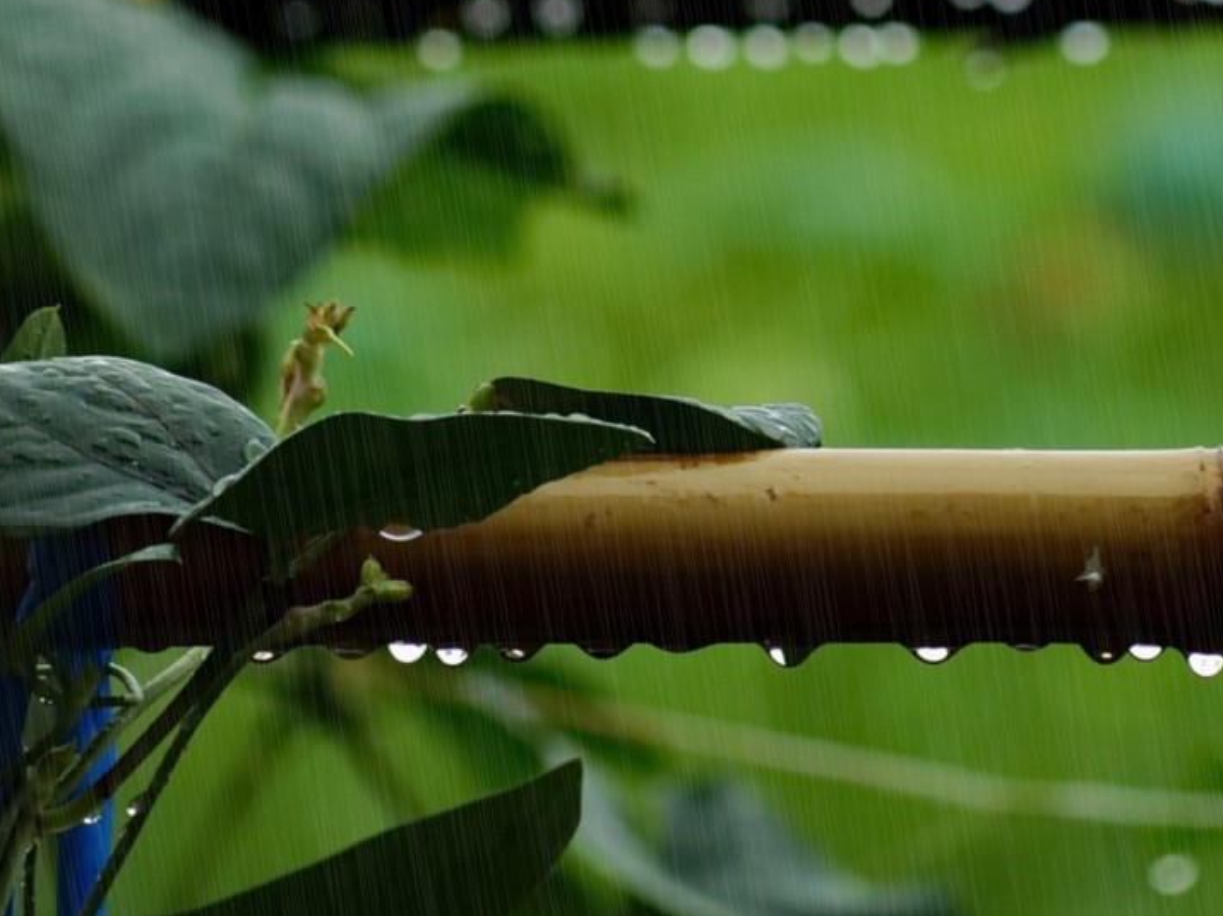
The span of the blue-green leaf at (401,473) along its longest direction is 0.095 meters.
